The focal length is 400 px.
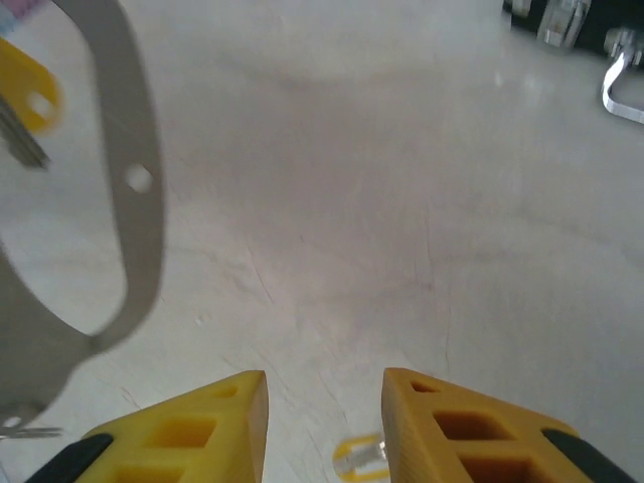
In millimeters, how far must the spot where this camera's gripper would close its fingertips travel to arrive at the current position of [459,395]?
32

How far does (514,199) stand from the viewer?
26.6 cm

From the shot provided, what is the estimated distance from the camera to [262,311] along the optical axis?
27.4 cm

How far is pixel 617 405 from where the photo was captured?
0.679ft

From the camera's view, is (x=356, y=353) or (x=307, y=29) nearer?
(x=356, y=353)

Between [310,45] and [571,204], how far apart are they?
265 mm

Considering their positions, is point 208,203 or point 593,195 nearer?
point 593,195

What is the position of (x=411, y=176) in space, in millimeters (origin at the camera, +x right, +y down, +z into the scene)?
(69, -49, 291)

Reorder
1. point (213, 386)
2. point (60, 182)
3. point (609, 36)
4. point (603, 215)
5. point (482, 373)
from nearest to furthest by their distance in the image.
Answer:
point (213, 386) < point (482, 373) < point (603, 215) < point (609, 36) < point (60, 182)

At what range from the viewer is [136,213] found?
338 millimetres

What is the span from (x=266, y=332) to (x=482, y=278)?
5.73 inches

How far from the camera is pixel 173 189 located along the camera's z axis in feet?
1.114

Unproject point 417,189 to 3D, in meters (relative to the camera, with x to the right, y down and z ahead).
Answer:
(0.072, -0.039, 0.286)

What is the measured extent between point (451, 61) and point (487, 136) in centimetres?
8.2

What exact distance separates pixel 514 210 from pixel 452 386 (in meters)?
0.217

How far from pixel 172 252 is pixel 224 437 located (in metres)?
0.269

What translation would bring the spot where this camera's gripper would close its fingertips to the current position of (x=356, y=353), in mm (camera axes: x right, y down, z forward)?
(23, 34, 156)

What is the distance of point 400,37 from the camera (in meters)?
0.352

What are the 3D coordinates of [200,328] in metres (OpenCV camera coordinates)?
(-0.083, 0.061, 0.280)

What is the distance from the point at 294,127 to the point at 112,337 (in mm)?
220

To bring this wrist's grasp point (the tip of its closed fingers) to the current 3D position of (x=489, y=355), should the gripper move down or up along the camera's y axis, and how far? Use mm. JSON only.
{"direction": "down", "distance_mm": 31}

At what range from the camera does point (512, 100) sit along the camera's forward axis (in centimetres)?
29.8

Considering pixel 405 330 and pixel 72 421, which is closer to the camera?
pixel 405 330

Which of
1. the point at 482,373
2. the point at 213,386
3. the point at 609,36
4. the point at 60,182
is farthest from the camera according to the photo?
the point at 60,182

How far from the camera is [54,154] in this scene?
1.295 feet

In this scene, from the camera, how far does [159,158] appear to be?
1.178 feet

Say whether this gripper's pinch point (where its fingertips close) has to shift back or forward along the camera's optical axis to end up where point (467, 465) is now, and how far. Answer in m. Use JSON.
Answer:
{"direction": "back", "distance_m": 0.034}
